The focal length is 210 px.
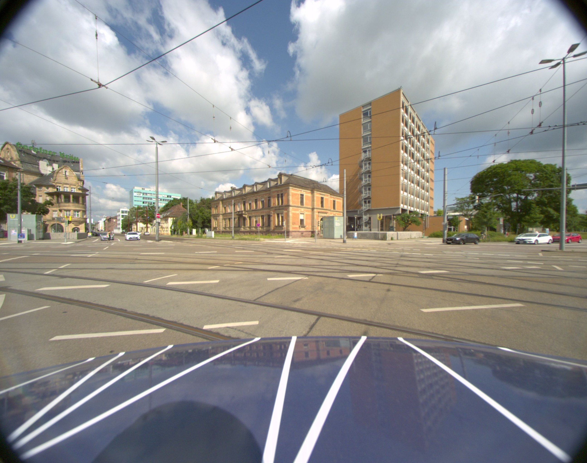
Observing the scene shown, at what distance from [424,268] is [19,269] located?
1823 cm

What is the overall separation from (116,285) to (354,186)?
61951 millimetres

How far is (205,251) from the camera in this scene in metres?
15.9

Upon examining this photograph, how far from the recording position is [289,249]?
1779 centimetres

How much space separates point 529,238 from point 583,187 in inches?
352

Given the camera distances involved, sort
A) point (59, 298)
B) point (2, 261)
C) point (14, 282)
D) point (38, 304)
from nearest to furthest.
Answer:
point (38, 304) < point (59, 298) < point (14, 282) < point (2, 261)

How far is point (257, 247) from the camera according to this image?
66.4 ft

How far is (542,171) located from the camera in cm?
4671

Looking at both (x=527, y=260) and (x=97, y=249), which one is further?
(x=97, y=249)

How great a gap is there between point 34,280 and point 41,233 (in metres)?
46.7

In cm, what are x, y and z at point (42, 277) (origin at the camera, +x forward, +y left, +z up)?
(755, 926, -162)

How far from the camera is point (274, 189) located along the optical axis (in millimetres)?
44583

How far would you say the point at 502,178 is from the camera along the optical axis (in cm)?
5327

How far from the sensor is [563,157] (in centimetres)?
1510

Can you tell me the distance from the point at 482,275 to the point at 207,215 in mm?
76192

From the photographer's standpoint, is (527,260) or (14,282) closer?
(14,282)

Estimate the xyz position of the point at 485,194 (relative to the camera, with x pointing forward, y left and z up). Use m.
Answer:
(62.47, -57.89, 11.89)

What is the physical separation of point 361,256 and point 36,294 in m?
14.6

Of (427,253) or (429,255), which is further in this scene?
(427,253)

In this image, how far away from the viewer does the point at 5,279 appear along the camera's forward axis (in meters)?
7.22

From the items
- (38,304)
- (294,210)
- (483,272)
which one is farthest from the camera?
(294,210)

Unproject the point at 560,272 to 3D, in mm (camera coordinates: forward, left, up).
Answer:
(8614, -11127, -1637)

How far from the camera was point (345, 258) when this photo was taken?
13224mm
